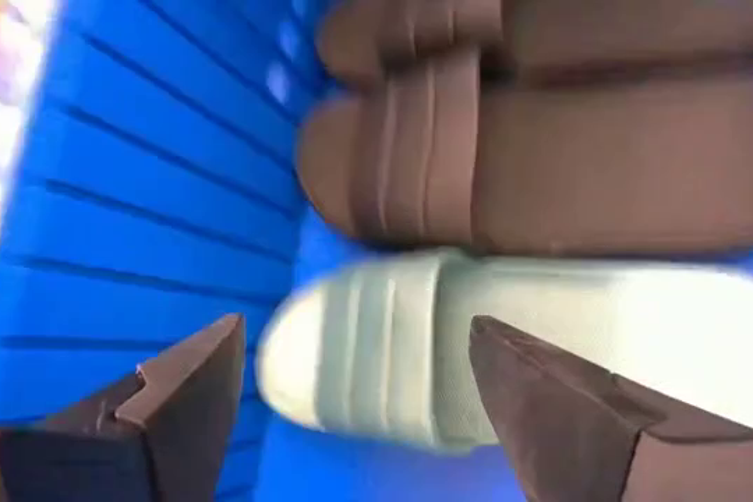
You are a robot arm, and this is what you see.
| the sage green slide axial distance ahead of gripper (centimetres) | 9.8 |
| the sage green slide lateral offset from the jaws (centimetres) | 1.3 to the right |
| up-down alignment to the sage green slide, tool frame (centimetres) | 7.6 down |
